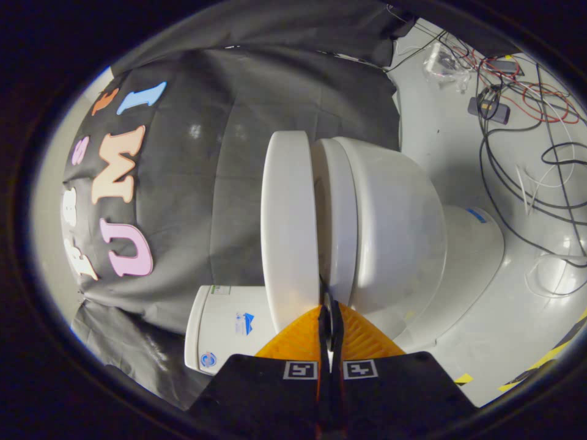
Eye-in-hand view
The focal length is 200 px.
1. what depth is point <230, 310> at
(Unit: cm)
45.1
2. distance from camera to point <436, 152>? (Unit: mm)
444
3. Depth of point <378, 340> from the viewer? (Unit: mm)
79
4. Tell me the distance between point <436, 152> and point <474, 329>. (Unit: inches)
21.7
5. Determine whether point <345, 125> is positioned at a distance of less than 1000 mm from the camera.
Yes
